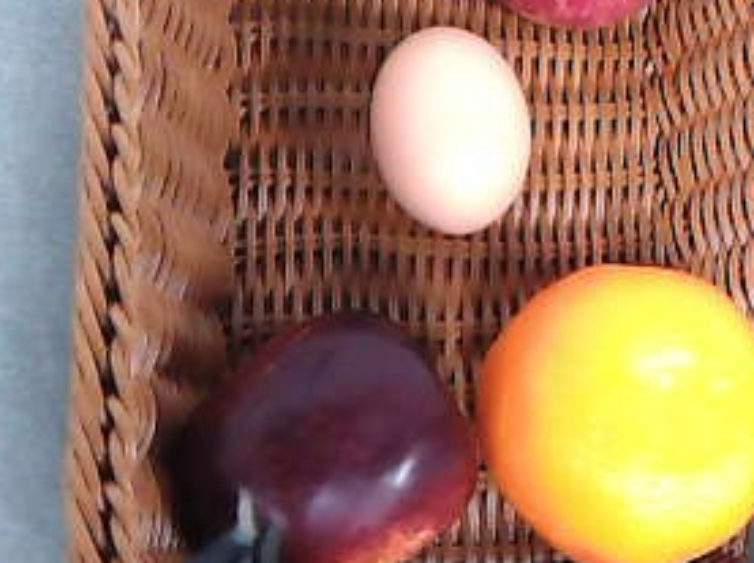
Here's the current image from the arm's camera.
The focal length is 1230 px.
Let me know whether the pale egg exceeds 26 mm in width.
A. No
B. Yes
=> B
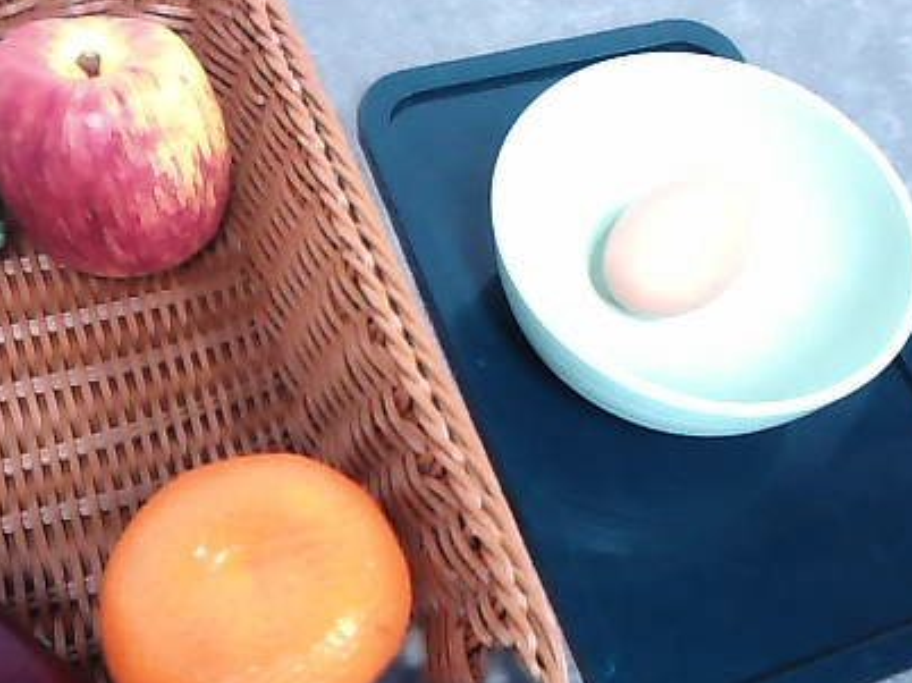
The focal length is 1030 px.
Let me know whether the egg exceeds 80 mm in width.
A. No
B. Yes
=> A
